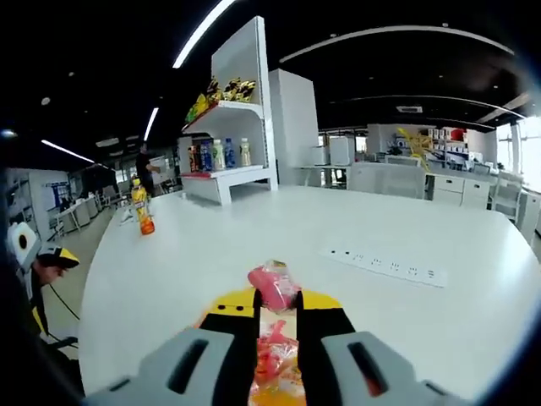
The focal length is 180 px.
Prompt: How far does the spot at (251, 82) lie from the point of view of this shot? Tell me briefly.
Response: It's about 0.91 m away.

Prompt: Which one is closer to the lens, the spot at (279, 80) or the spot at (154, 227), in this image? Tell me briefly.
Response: That would be the spot at (154, 227).

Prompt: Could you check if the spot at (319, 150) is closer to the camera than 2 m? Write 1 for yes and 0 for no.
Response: 0

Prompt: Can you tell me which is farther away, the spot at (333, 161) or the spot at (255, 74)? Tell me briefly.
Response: I think the spot at (333, 161).

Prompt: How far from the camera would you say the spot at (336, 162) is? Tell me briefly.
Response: 2.28 m or so.

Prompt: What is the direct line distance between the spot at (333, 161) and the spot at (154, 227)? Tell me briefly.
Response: The distance is about 2.23 m.

